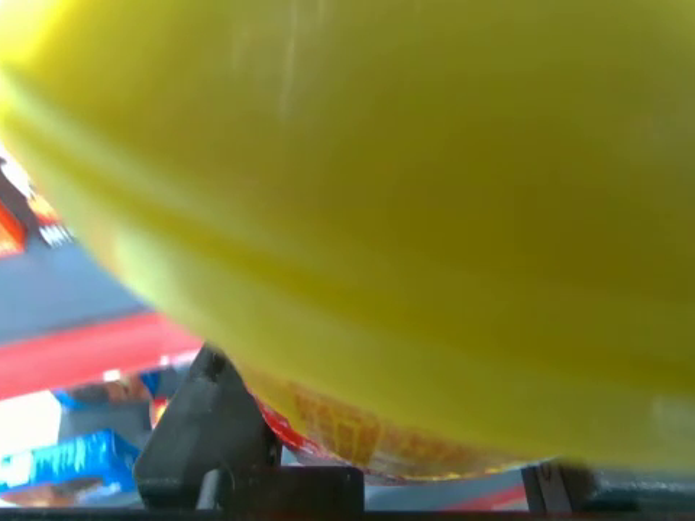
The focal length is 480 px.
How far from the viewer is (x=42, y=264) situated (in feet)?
1.109

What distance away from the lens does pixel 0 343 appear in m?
0.303

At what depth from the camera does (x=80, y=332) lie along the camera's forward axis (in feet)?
1.017

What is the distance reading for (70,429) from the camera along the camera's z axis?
2.090 ft

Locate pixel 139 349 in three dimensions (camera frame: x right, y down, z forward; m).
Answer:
(-0.139, 0.060, 0.318)

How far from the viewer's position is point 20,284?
0.328 meters

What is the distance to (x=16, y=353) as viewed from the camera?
0.995 feet

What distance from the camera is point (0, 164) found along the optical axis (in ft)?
0.960

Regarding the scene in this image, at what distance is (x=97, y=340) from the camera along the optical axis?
311mm

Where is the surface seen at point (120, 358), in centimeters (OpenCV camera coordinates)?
(-15.2, 6.6, 31.9)

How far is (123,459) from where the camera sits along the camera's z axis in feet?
1.878
